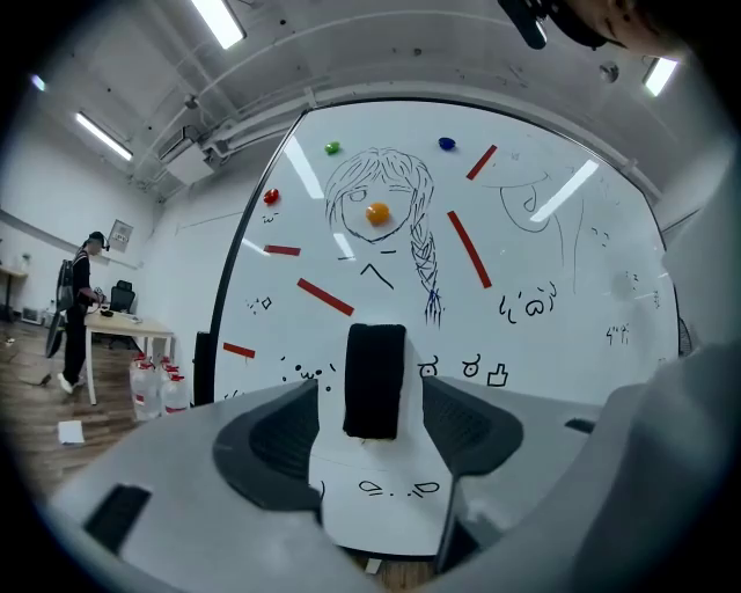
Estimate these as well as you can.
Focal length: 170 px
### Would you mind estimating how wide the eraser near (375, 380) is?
5.1 centimeters

